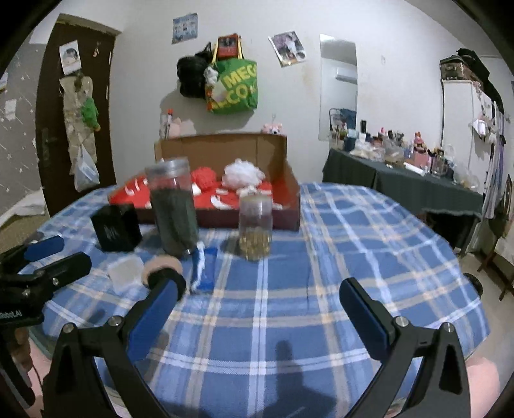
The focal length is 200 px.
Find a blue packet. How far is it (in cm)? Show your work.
Pixel: (204, 257)
Edge pixels: (192, 267), (215, 269)
Size in the image = √((215 - 192)² + (269 - 267)²) = 23 px
Actual size ≈ 2.7 cm
Distance = focal length · actual size / size in the image = 200 · 2.7 / 23 = 23.5 cm
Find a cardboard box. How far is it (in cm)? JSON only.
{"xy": [215, 151], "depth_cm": 50.3}
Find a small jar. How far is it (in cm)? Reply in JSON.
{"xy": [168, 177], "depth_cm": 19.9}
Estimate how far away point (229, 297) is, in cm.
19.7
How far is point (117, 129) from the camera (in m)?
1.241
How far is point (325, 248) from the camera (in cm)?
27.5
